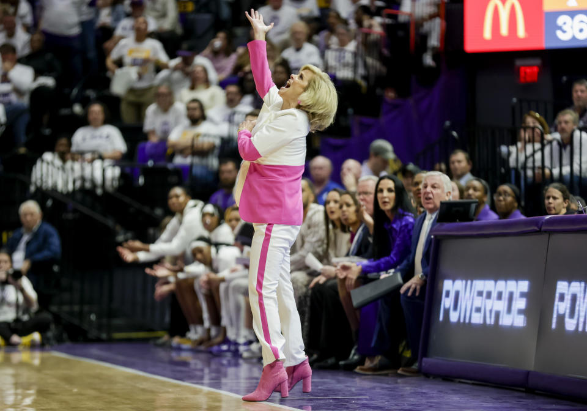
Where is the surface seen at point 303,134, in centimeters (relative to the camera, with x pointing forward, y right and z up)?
(1107, 6, 44)

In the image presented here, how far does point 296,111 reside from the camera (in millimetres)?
11070

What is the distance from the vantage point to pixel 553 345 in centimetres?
1091

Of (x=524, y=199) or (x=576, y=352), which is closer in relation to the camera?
(x=576, y=352)

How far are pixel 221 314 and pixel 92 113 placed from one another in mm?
8514

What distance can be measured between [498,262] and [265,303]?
6.98ft

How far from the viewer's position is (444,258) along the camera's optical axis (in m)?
13.4

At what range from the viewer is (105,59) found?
3400 cm

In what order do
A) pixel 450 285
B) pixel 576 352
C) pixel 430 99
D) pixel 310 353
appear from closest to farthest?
pixel 576 352
pixel 450 285
pixel 310 353
pixel 430 99

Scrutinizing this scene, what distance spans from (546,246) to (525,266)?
35 centimetres

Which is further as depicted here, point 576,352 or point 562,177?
point 562,177

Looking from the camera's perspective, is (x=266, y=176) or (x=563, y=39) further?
(x=563, y=39)

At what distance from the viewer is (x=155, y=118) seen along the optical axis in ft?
92.9

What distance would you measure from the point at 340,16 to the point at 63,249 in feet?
25.8

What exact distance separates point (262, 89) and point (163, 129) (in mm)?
16738

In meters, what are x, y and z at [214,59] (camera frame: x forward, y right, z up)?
(31.77, -1.39, 2.56)

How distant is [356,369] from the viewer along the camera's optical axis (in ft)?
49.1

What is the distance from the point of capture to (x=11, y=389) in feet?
40.5

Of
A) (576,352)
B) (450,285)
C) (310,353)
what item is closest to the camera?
(576,352)

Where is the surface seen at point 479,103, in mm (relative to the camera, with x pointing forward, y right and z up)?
(25422, 2619, 1441)

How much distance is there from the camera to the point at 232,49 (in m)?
32.4

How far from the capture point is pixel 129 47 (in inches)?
1236

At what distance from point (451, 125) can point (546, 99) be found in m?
2.57
